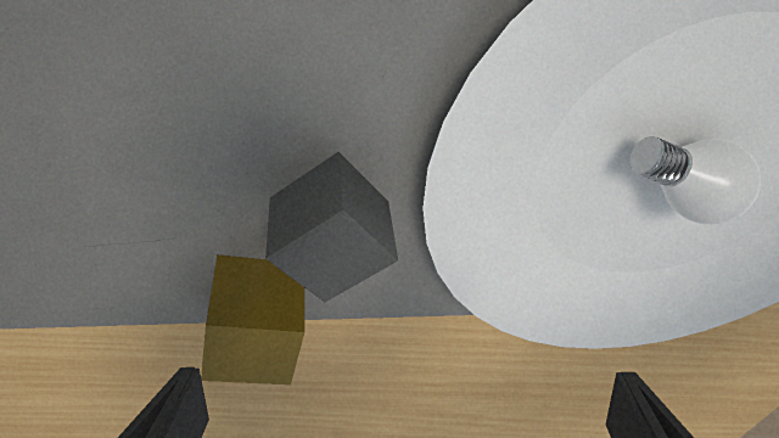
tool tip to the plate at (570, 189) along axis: 0.146m
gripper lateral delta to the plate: right 0.076m
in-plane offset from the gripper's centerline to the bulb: right 0.118m, up 0.010m
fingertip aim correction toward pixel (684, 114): right 0.118m, up 0.028m
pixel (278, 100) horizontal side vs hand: left
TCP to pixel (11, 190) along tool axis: 0.113m
